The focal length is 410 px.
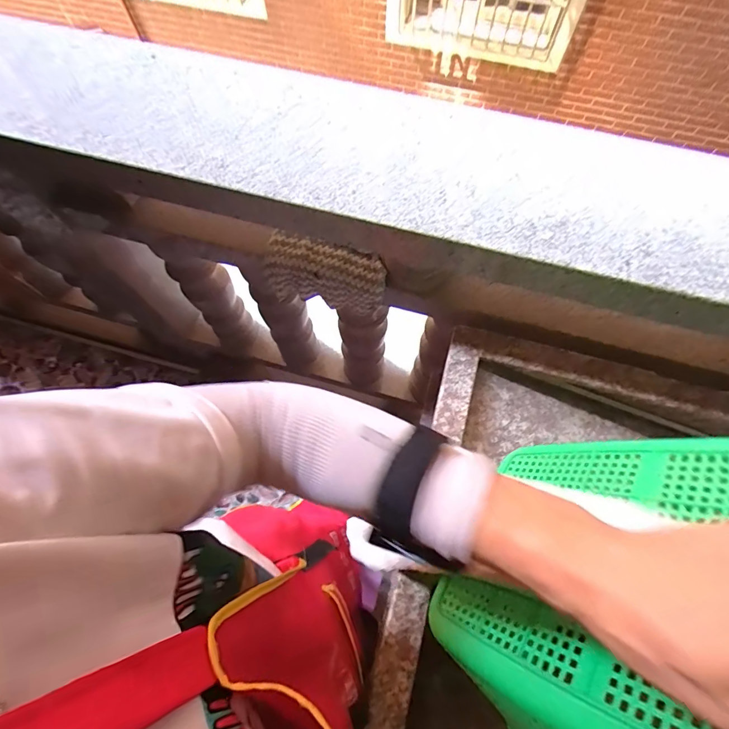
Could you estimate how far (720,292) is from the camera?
0.401 metres

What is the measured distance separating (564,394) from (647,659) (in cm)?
48.0

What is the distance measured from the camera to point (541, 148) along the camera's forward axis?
474mm

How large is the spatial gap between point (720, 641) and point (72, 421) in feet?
0.859

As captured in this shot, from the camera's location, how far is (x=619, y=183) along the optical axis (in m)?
0.450

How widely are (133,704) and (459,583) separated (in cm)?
26.6

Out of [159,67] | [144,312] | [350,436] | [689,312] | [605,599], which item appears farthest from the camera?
[144,312]

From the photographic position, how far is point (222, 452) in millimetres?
211

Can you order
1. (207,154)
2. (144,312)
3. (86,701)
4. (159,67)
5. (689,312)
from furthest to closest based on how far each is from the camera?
(144,312) → (159,67) → (207,154) → (689,312) → (86,701)

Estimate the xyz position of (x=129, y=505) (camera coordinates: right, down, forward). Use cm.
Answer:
(-10.3, 6.2, 17.8)

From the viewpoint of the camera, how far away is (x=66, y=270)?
1.019 m

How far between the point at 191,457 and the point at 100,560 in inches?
2.07

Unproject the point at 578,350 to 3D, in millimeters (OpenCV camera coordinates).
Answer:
(294, -20, 557)

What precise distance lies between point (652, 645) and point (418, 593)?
13.30 inches

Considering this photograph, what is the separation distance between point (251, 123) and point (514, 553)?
53.1 cm

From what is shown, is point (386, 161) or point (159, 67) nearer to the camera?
point (386, 161)

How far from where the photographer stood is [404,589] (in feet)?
1.495

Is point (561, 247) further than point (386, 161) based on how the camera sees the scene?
No

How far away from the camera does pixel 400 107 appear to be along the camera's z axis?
0.500m

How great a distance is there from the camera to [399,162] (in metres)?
0.472

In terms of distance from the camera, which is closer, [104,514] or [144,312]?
[104,514]

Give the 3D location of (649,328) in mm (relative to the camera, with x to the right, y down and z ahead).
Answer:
(414, -52, 587)

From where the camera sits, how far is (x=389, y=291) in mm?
624
